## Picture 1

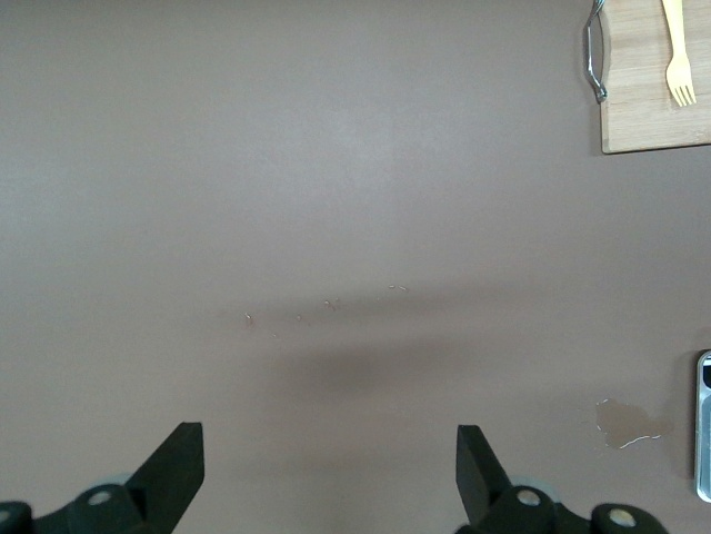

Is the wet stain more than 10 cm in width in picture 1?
No
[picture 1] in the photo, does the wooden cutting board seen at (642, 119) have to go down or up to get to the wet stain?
Down
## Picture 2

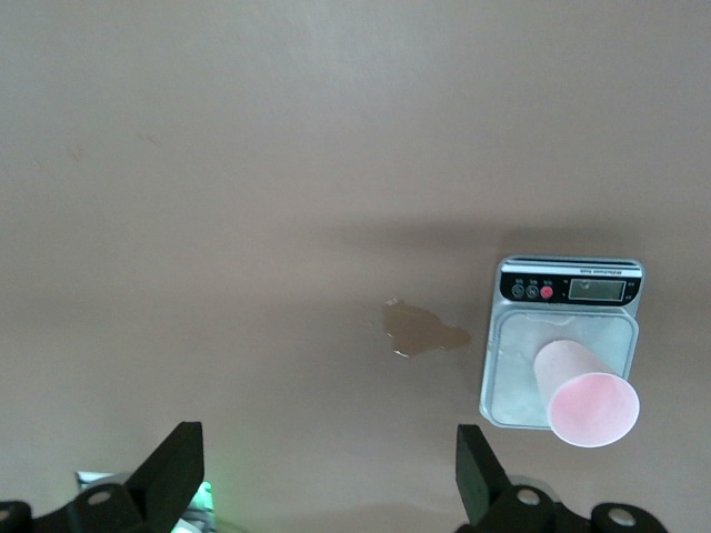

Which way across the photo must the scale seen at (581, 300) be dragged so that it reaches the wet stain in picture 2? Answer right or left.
Left
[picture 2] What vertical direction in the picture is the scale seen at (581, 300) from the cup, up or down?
Up
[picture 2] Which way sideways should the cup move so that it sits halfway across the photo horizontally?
Left
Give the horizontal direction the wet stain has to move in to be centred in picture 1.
Left
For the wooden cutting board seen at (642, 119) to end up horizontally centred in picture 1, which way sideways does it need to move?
Left
